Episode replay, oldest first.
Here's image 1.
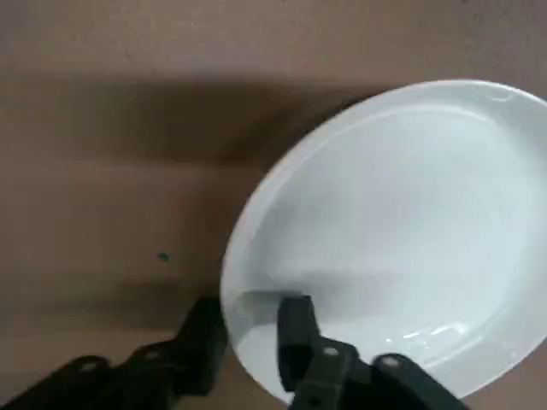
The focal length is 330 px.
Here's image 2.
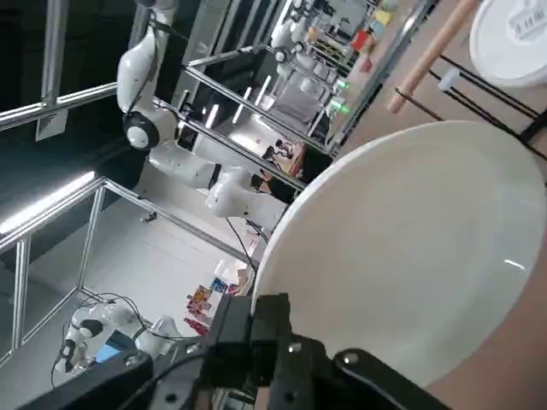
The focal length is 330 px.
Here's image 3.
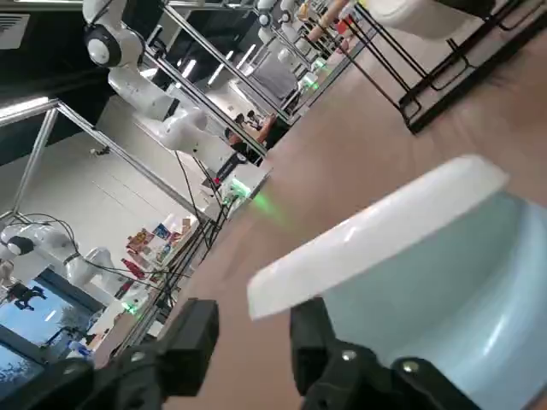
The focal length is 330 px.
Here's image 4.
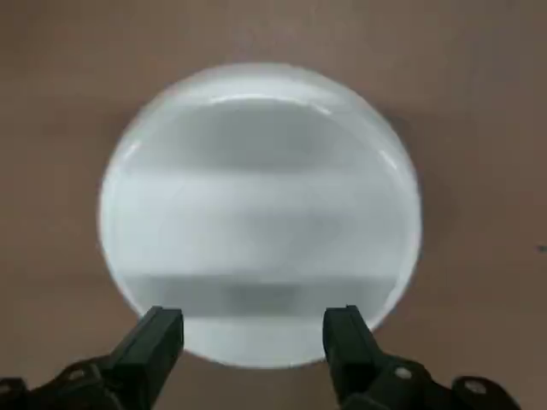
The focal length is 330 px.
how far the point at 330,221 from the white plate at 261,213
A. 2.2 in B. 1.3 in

B

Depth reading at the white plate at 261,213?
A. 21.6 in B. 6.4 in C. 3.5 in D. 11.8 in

B

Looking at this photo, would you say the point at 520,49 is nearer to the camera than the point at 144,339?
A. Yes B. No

B

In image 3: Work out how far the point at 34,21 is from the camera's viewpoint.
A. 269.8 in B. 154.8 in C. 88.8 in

B

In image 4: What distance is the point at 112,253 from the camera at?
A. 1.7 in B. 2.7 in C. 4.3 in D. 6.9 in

D

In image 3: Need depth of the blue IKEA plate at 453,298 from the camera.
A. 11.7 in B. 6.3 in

B

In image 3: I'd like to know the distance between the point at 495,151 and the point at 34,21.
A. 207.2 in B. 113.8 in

A

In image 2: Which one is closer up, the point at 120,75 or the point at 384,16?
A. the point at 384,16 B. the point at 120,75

B

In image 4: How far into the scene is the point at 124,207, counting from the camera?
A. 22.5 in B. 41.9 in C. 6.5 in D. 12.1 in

C

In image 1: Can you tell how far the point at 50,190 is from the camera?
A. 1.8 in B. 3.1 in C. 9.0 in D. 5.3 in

D

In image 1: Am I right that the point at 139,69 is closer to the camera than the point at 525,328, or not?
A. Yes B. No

A

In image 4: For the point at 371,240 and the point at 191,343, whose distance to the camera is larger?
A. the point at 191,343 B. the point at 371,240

A

